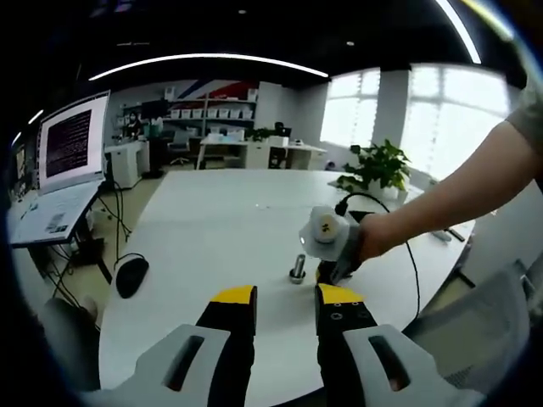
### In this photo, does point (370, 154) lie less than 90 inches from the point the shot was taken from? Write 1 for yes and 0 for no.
1

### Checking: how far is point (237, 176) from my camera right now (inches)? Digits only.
40.1

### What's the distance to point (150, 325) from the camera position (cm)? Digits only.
19.5

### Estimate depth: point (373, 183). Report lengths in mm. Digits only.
929

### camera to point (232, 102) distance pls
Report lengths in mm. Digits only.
4632

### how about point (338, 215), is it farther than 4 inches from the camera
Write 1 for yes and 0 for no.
1

